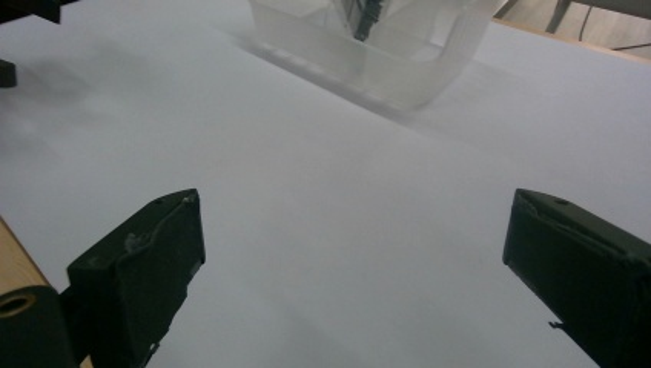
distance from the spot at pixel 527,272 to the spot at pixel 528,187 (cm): 19.4
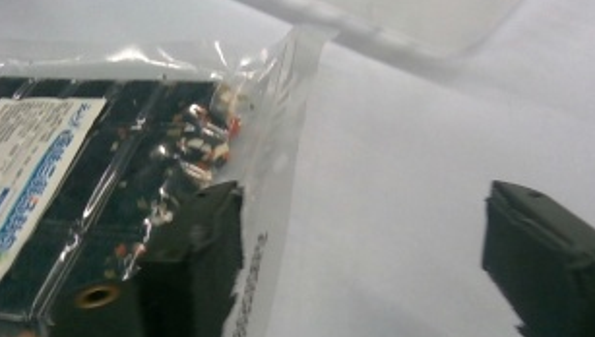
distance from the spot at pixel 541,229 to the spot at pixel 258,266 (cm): 11.7
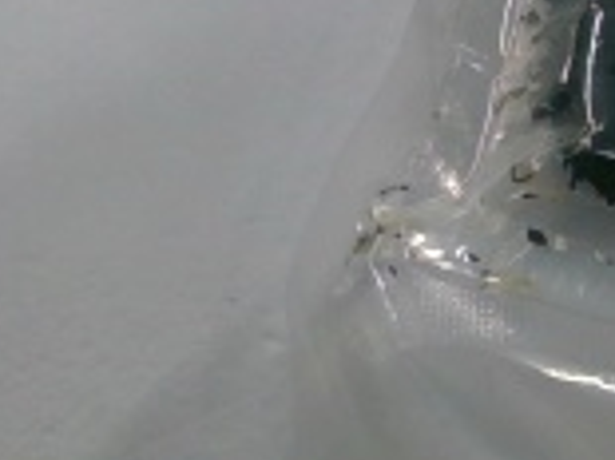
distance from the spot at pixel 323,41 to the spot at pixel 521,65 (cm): 3.8
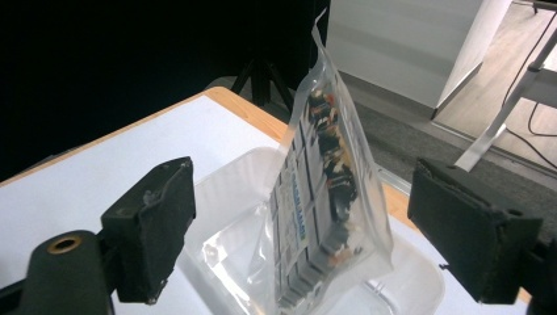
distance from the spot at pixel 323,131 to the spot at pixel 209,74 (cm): 139.1
